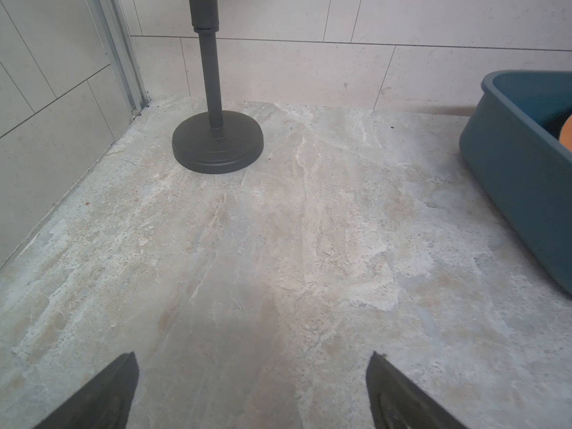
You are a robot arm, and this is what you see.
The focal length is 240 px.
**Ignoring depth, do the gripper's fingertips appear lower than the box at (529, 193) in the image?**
Yes.

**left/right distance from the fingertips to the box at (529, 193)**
Right by 8.4 inches.

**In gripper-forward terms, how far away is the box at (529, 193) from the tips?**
~4.4 inches.

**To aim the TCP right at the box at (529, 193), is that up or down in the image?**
Up.

